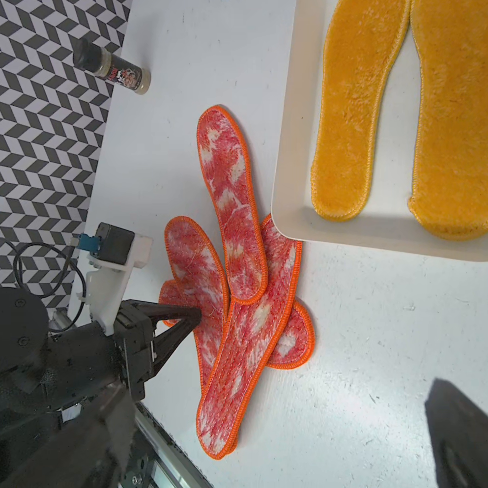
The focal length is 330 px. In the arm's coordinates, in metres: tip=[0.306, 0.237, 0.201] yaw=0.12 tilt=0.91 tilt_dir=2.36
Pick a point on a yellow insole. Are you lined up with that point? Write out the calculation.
Yellow insole: pixel (370, 17)
Where the gripper would land, going straight down: (420, 327)
Gap right in the image ≈ -0.014 m
Gap up in the image ≈ 0.240 m
Image right, in the arm's axes = (cos(yaw), sin(yaw)) = (cos(0.12), sin(0.12)) = (0.993, 0.120)
Image up, in the arm's axes = (-sin(yaw), cos(yaw)) = (-0.120, 0.993)
Move = gap right * image right + gap up * image up = -0.014 * (0.993, 0.120) + 0.240 * (-0.120, 0.993) = (-0.043, 0.237) m
Target = tip + move = (0.306, 0.237) + (-0.043, 0.237) = (0.263, 0.474) m
Length of the move = sqrt((-0.043)^2 + 0.237^2) = 0.241 m
Lined up (within 0.02 m)? 0.241 >= 0.02, so no
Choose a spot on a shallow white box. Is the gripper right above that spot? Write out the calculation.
Shallow white box: pixel (386, 228)
Where the gripper would land, going straight down: (420, 327)
Gap right in the image ≈ -0.017 m
Gap up in the image ≈ 0.070 m
Image right, in the arm's axes = (cos(yaw), sin(yaw)) = (cos(0.12), sin(0.12)) = (0.993, 0.120)
Image up, in the arm's axes = (-sin(yaw), cos(yaw)) = (-0.120, 0.993)
Move = gap right * image right + gap up * image up = -0.017 * (0.993, 0.120) + 0.070 * (-0.120, 0.993) = (-0.025, 0.067) m
Target = tip + move = (0.306, 0.237) + (-0.025, 0.067) = (0.281, 0.304) m
Length of the move = sqrt((-0.025)^2 + 0.067^2) = 0.072 m
Lined up (within 0.02 m)? 0.072 >= 0.02, so no
